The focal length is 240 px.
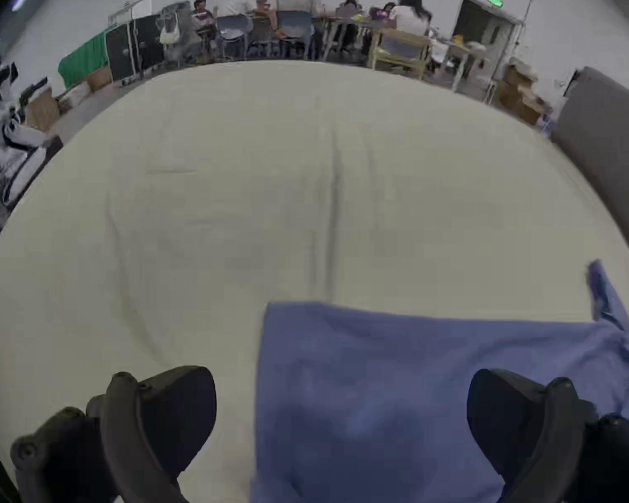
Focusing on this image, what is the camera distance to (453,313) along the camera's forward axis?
0.662 ft

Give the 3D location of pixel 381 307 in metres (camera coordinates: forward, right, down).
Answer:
(0.211, 0.062, 0.053)

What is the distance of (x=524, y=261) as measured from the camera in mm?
234

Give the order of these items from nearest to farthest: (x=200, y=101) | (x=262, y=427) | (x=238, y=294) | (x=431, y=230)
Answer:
(x=262, y=427), (x=238, y=294), (x=431, y=230), (x=200, y=101)

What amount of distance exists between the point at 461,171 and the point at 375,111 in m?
0.284

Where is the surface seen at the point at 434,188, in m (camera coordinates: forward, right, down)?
(0.318, 0.178, -0.097)

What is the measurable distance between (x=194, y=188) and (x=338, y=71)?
849 mm

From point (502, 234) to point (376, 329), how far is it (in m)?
0.238

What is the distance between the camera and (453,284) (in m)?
0.221

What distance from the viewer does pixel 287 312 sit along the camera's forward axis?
21.2 cm

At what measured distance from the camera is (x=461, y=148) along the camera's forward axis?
0.413m

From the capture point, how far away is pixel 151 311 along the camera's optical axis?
21.2 centimetres

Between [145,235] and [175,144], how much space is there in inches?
10.96

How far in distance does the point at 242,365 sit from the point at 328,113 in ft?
1.736

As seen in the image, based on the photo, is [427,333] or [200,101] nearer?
[427,333]

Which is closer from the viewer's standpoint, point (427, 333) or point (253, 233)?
point (427, 333)

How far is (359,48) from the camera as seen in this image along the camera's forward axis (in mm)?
2763

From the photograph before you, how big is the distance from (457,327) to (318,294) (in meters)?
0.140

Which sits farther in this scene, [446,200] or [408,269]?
[446,200]

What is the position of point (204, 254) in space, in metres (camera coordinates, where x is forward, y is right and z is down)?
(0.252, -0.125, 0.003)

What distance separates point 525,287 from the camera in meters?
0.210

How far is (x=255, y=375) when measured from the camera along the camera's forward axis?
0.178 m

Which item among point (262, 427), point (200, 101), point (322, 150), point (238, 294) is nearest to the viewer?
point (262, 427)
